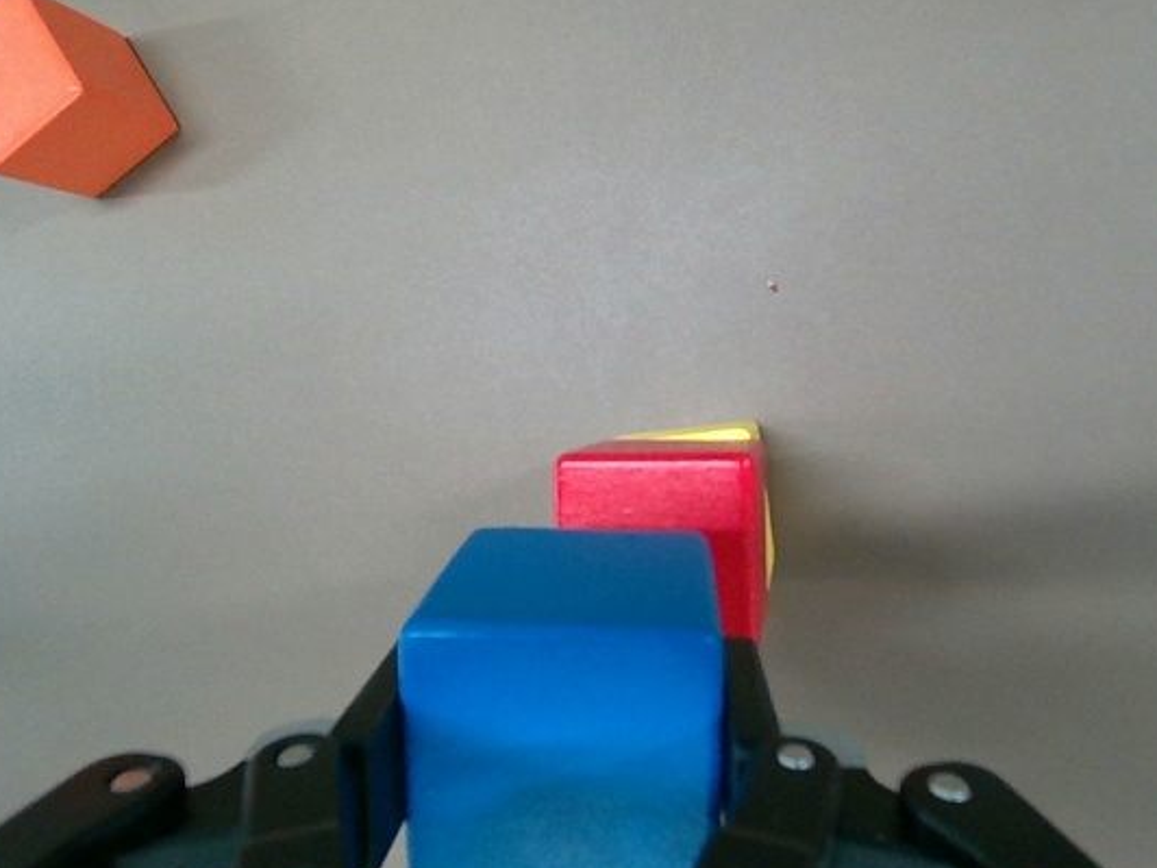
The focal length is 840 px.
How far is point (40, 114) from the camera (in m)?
0.291
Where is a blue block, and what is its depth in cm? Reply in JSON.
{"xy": [560, 655], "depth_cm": 12.8}
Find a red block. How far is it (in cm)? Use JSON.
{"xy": [623, 484], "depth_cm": 20.2}
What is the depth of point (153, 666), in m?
0.338
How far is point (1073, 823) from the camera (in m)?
0.275
